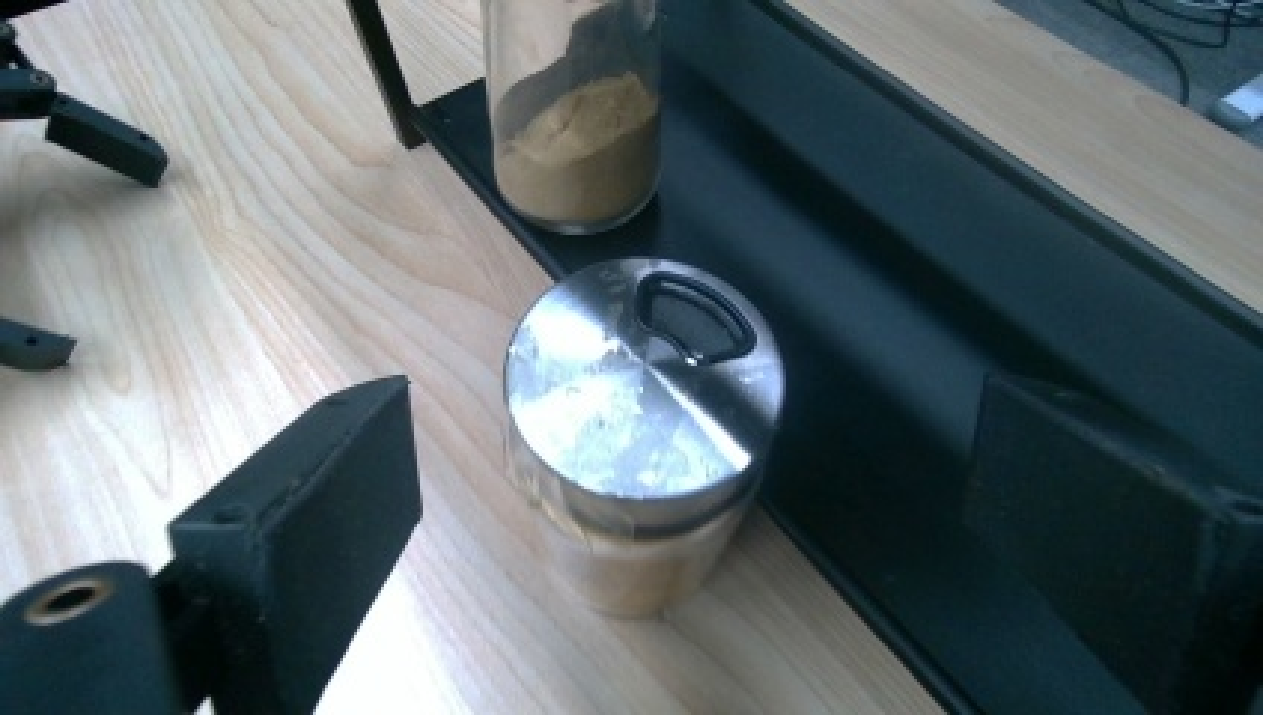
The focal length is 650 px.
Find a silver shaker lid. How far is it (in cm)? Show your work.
Position in the image: (641, 364)
Edges: (538, 465), (761, 317)
Size in pixels = sqrt((761 - 538)^2 + (465 - 317)^2) = 268 px
Real size ≈ 5.6 cm
Depth = focal length * real size / size in pixels = 650 * 5.6 / 268 = 13.6 cm
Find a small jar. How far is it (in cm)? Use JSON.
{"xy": [573, 52], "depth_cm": 20.8}
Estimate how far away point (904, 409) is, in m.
0.234
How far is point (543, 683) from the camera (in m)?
0.195
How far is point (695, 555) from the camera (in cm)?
15.0
